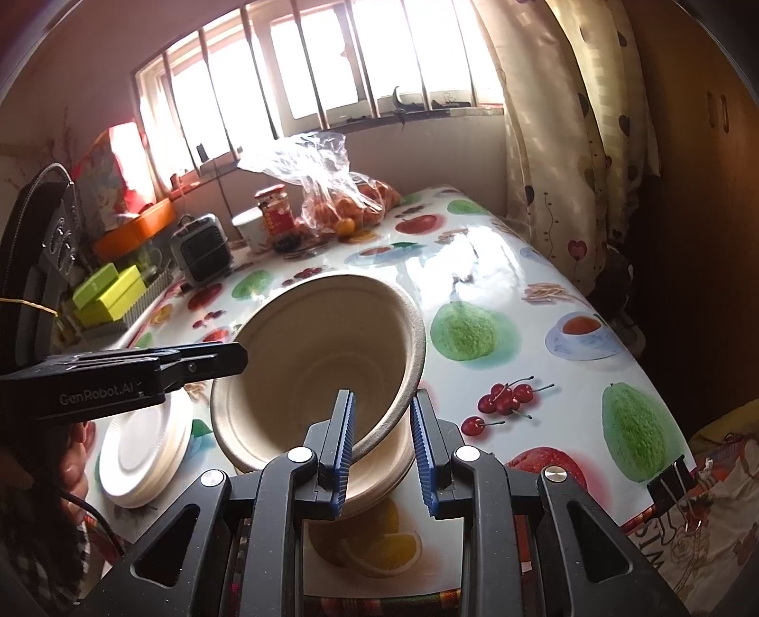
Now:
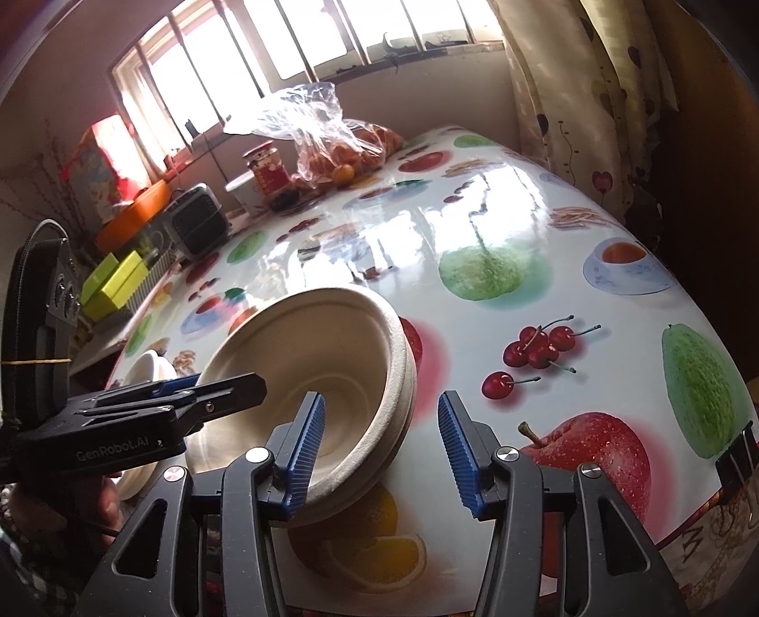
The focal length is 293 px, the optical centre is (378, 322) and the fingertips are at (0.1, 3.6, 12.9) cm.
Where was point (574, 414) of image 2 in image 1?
[529, 448]
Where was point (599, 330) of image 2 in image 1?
[552, 387]
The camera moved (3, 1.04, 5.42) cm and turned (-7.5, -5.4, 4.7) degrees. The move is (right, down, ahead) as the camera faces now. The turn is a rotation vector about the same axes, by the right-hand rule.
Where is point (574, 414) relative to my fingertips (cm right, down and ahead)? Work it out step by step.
In image 1: (529, 448)
Lens distortion: too large to triangulate
Depth: about 12.3 cm
Right of the camera: about 10.3 cm
Down from the camera: about 4.8 cm
From the fingertips = (right, down, depth) - fingertips = (10.3, 4.8, 12.3) - (0.1, 3.6, 12.9) = (10.2, 1.2, -0.6) cm
Between the fingers? no
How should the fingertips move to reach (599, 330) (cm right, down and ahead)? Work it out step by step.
In image 1: (552, 387)
Lens distortion: too large to triangulate
Depth: about 14.4 cm
Right of the camera: about 13.7 cm
Down from the camera: about 0.5 cm
From the fingertips = (right, down, depth) - fingertips = (13.7, 0.5, 14.4) - (0.1, 3.6, 12.9) = (13.6, -3.1, 1.5) cm
Between the fingers? no
